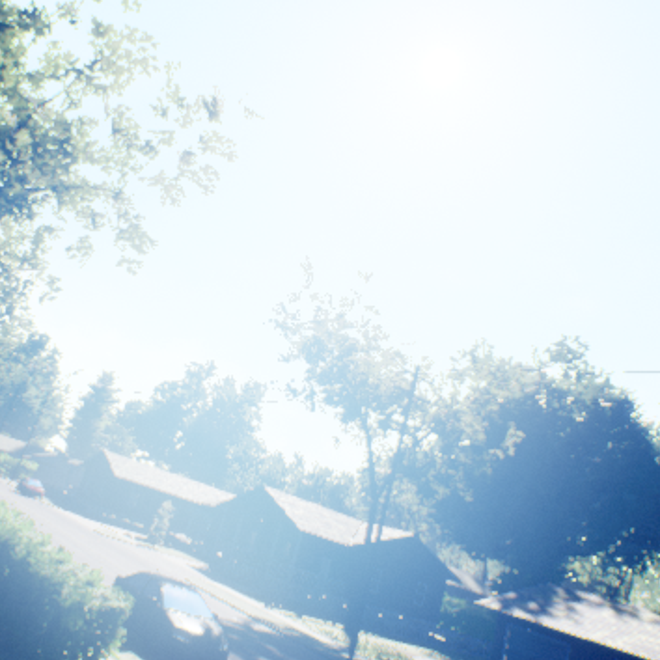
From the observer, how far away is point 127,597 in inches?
426

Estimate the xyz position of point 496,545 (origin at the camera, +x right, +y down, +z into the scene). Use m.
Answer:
(15.35, 20.25, 57.88)

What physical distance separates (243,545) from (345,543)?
1447cm

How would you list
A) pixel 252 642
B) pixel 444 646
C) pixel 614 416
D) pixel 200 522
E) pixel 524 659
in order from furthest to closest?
pixel 200 522
pixel 614 416
pixel 444 646
pixel 524 659
pixel 252 642

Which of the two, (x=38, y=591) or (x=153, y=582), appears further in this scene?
(x=153, y=582)

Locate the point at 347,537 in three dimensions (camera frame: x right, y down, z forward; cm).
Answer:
(107, 1483, 4295)

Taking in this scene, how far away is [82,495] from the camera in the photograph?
214ft

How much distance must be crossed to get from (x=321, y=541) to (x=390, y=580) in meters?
5.65

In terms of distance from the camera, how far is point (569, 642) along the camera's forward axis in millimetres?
30128

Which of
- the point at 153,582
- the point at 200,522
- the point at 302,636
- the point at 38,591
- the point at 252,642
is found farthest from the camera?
the point at 200,522

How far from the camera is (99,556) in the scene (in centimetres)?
3020

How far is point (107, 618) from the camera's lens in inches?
410

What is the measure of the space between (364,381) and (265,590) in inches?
682

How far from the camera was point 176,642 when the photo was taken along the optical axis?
1436 centimetres

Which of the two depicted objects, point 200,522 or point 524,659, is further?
point 200,522

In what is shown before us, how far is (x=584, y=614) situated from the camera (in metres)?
31.7

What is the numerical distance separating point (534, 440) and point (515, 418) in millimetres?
3928

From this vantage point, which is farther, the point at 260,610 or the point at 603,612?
the point at 603,612

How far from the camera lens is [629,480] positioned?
185 feet

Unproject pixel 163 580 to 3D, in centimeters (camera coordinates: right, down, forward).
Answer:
(-473, 704, 1645)

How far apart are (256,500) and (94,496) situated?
27.1 metres

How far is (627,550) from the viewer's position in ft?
190

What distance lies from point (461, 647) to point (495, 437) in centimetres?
2260
